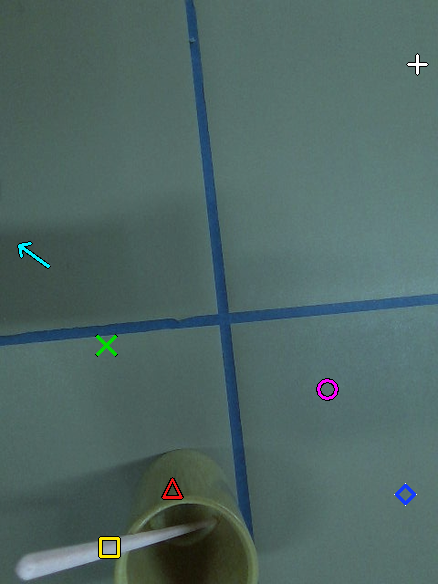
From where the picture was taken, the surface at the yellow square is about 217 millimetres away.
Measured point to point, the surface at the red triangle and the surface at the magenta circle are 184 millimetres apart.
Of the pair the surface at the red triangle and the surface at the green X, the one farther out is the surface at the green X.
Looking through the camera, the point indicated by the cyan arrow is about 387 millimetres away.
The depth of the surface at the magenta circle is 392 millimetres.
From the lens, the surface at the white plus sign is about 448 millimetres away.
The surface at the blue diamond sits 384 millimetres from the camera.
